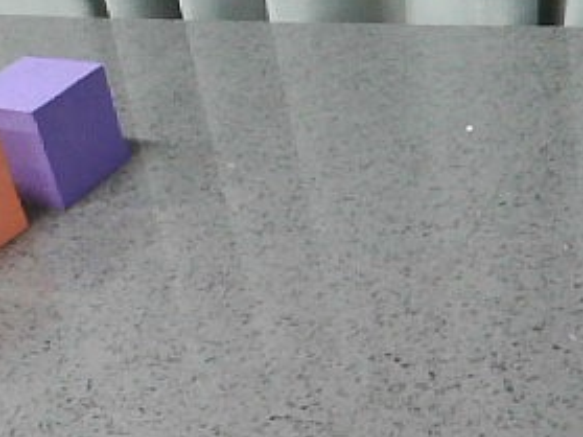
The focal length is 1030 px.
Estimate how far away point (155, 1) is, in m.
0.81
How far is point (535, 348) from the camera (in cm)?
40.7
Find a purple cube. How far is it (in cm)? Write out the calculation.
Pixel: (49, 107)
Opposite edges: (12, 65), (100, 182)
Size in the image = sqrt((100 - 12)**2 + (182 - 65)**2) = 146 px
Real size ~ 8.1 cm
Depth = focal length * real size / size in the image = 1030 * 8.1 / 146 = 57.1 cm
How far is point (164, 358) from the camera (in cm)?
44.5
